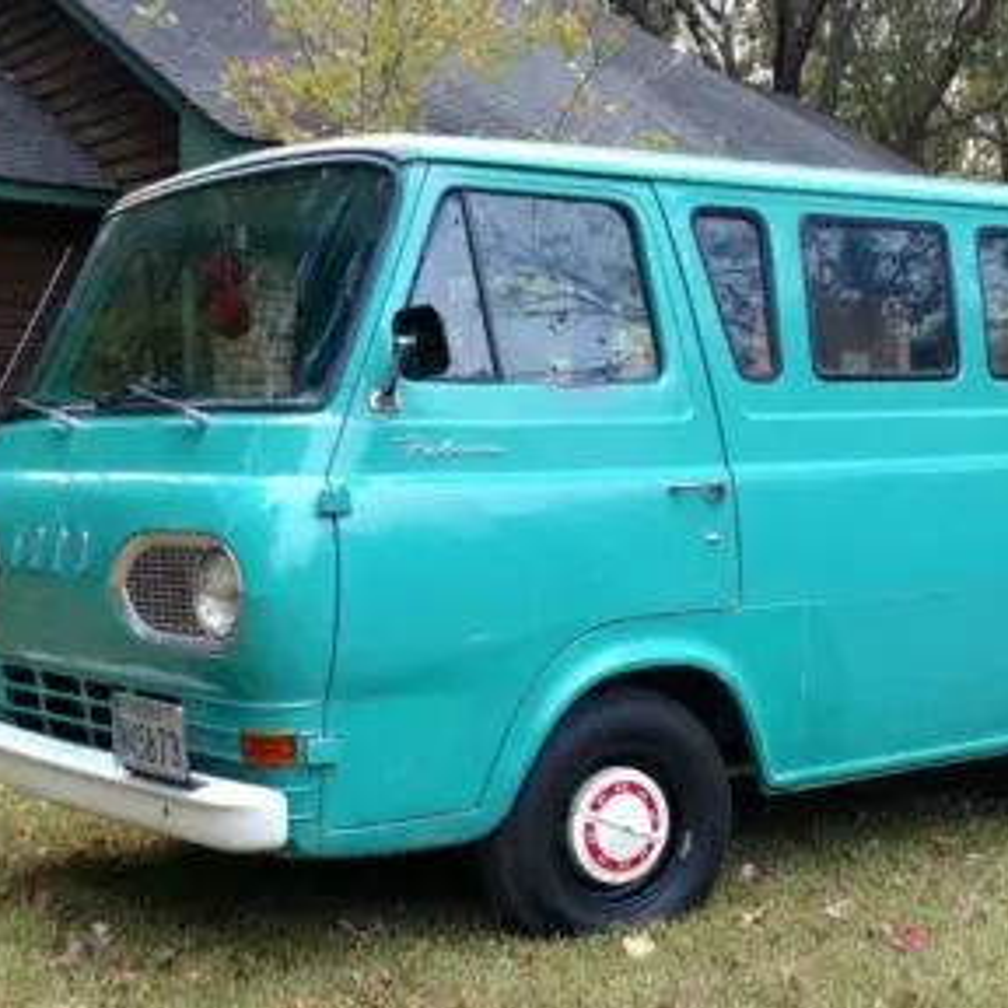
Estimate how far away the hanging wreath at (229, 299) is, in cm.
530.5
